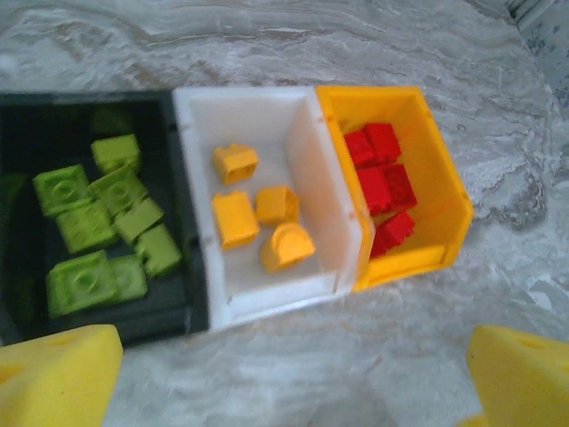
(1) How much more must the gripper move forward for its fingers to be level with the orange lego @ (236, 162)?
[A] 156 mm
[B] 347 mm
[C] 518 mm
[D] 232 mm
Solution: D
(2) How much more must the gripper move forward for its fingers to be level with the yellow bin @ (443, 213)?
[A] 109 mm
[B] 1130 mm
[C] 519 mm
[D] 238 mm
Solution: D
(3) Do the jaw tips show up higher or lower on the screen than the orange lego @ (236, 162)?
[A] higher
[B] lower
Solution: B
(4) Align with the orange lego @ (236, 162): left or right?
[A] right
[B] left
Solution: B
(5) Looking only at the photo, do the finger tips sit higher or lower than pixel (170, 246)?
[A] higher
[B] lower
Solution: B
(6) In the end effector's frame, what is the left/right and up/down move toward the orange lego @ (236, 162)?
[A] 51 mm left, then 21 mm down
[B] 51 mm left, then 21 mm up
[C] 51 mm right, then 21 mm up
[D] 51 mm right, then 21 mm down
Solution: A
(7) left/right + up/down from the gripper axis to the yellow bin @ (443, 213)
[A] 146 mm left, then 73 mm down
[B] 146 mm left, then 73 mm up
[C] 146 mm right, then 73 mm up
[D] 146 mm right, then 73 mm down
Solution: D
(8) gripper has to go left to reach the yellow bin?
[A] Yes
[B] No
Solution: B
